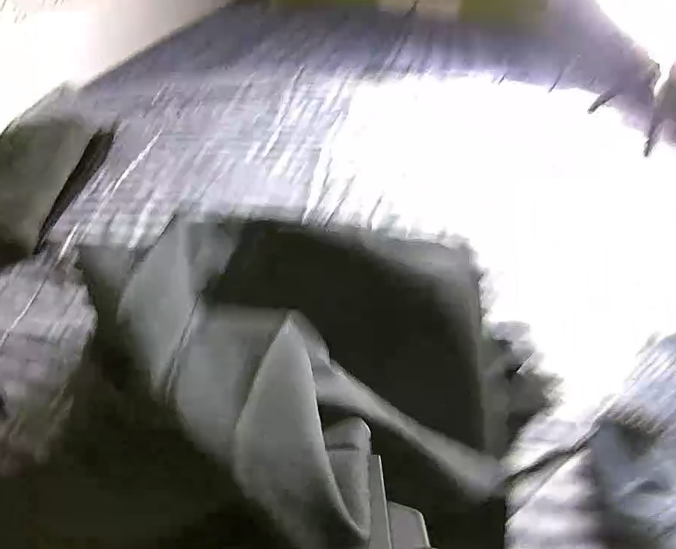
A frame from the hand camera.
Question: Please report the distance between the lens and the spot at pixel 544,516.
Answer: 9.7 inches.

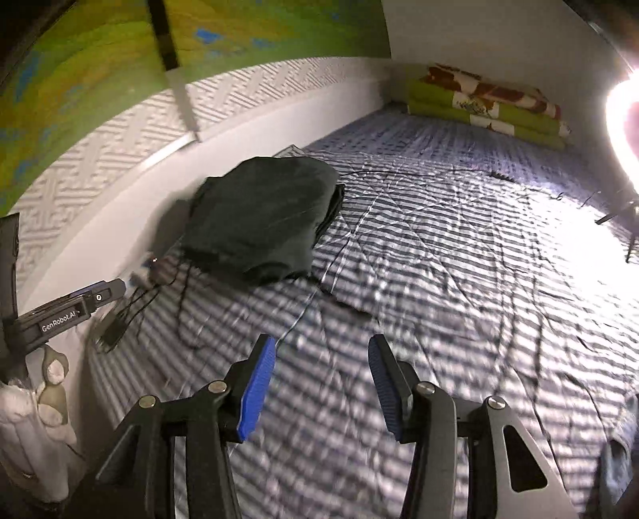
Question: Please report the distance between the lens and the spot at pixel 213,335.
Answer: 13.1 inches.

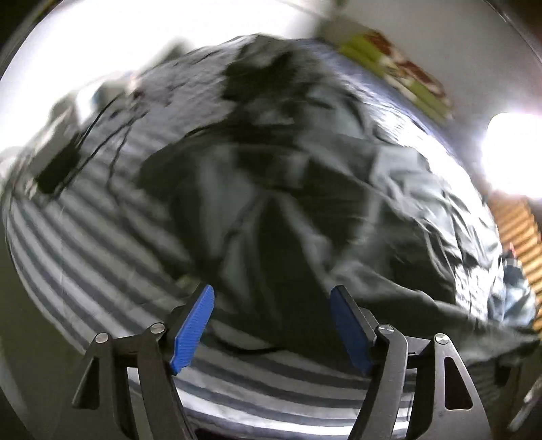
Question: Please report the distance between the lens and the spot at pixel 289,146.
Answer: 8.5 inches.

